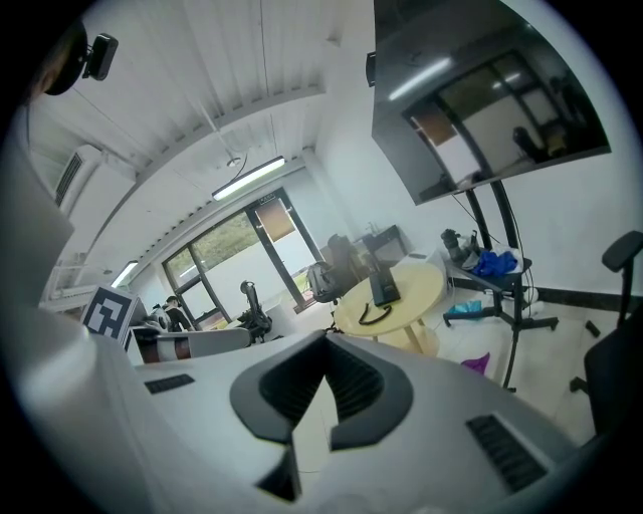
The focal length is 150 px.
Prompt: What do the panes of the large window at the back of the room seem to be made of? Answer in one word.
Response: Glass

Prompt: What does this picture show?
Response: A fisheye view from a gripper shows a white-walled office with a large wall-side screen, a round yellow table, black chairs and a big window.

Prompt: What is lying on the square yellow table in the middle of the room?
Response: The yellow table is round, not square; a black object is on it.

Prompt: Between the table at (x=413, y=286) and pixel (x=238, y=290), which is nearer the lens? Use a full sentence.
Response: Of pixel (x=238, y=290) and the table at (x=413, y=286), the one in front from the camera's view is the table at (x=413, y=286).

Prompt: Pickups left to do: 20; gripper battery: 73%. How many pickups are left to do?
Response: 20 pickups

